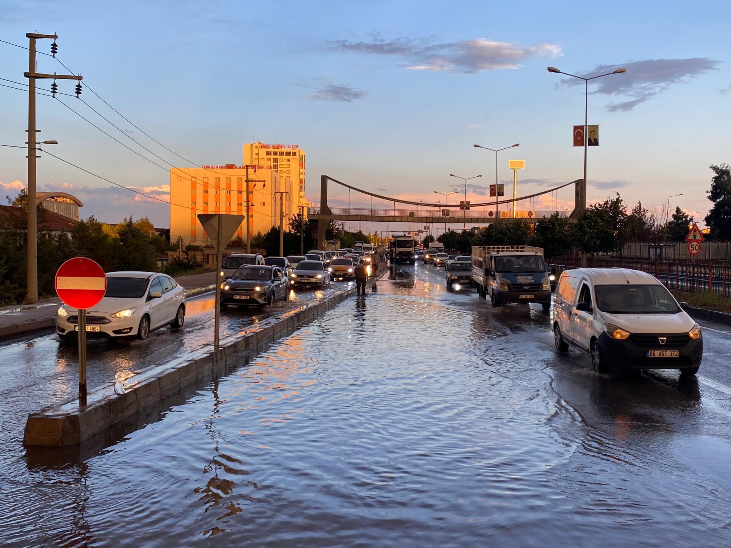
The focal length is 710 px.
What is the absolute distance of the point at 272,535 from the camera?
4678 mm

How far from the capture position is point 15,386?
1024 cm

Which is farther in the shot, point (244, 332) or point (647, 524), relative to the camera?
point (244, 332)

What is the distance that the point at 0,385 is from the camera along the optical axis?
10300mm

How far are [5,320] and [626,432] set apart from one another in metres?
16.2

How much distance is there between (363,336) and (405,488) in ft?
34.3

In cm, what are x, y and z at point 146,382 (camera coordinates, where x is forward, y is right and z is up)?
(890, -269, -134)

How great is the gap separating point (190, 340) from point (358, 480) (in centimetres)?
1058

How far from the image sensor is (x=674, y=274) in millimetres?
35059

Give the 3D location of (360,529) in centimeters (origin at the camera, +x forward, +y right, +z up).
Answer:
(475, -3, -171)

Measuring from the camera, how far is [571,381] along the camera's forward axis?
34.3ft

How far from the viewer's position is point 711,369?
11715mm

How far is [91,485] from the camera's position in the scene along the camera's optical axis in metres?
5.77

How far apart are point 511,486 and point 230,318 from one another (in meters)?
16.5

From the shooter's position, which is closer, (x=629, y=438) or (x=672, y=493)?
(x=672, y=493)

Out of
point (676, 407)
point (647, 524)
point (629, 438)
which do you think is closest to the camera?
point (647, 524)

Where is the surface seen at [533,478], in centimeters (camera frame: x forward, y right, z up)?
(584, 140, -170)

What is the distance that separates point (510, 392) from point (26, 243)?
25.6 meters

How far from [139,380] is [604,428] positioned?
18.5 ft

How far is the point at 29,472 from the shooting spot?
6.14m

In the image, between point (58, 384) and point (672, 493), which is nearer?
point (672, 493)

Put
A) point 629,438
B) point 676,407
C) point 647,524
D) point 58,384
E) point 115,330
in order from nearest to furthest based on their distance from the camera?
1. point 647,524
2. point 629,438
3. point 676,407
4. point 58,384
5. point 115,330

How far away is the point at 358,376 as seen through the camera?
35.5ft
